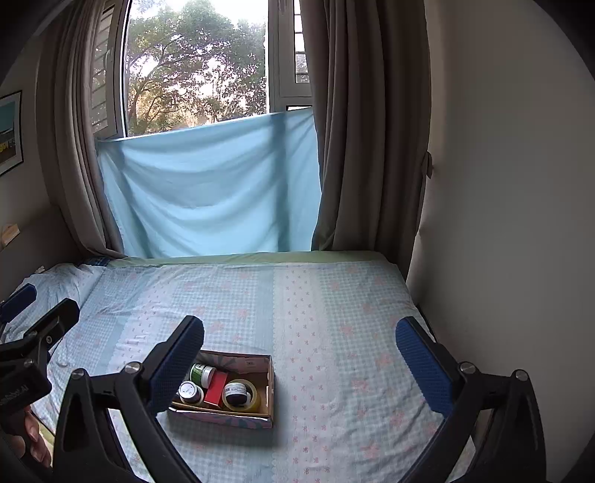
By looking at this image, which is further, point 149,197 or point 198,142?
point 149,197

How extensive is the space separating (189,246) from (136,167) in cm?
57.1

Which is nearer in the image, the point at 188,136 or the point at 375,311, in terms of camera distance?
the point at 375,311

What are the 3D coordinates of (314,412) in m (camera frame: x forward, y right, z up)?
(0.482, 0.042, -0.406)

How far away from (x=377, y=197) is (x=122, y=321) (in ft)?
3.922

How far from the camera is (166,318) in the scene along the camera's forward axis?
723 mm

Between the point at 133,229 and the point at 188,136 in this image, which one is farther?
the point at 133,229

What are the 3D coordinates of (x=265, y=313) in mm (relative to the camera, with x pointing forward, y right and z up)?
(760, -110, -204)

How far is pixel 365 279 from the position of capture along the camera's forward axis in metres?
0.876

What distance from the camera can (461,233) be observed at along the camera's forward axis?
2.177 ft

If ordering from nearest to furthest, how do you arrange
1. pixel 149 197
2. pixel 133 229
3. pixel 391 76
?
pixel 391 76 < pixel 149 197 < pixel 133 229

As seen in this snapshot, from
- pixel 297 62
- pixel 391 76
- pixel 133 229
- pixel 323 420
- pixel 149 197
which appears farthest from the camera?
pixel 133 229

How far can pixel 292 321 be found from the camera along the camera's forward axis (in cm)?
73.5

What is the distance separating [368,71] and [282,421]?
1.152m

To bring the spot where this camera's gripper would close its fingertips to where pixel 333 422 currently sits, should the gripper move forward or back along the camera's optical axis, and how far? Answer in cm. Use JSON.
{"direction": "forward", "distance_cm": 32.2}

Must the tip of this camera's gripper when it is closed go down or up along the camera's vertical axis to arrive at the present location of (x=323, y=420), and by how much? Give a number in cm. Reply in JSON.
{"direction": "down", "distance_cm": 38.3}

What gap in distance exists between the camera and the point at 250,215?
115.7 cm

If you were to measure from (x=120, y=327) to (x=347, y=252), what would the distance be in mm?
1050

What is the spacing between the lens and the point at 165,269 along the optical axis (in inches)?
37.30

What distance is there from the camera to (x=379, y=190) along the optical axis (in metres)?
0.902

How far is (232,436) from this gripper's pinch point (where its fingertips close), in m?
0.531

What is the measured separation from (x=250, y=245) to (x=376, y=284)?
723 mm

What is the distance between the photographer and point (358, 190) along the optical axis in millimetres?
885

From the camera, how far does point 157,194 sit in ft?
3.457

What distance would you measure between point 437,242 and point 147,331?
1.192 metres

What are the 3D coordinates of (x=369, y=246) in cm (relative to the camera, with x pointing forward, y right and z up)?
(108.1, 35.2, 4.0)

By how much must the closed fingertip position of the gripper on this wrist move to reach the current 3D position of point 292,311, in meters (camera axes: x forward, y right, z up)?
(0.637, -0.020, -0.161)
